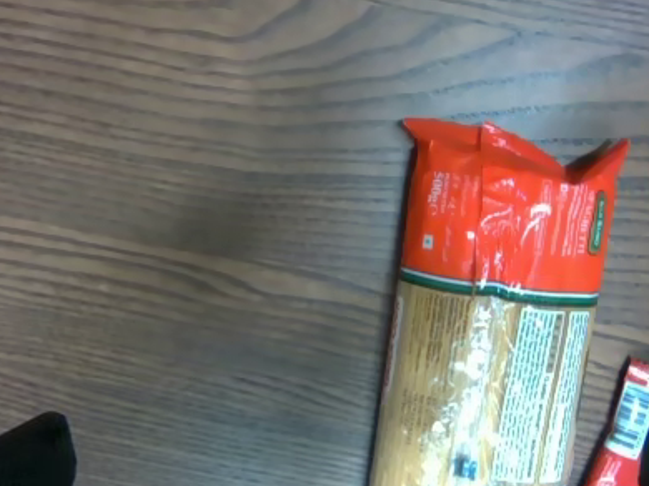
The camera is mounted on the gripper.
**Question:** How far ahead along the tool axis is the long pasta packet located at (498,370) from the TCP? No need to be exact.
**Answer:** 0.10 m

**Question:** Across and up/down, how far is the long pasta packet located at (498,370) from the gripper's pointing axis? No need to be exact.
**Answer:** 0.06 m right, 0.06 m down

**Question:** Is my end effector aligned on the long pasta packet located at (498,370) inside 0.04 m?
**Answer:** No

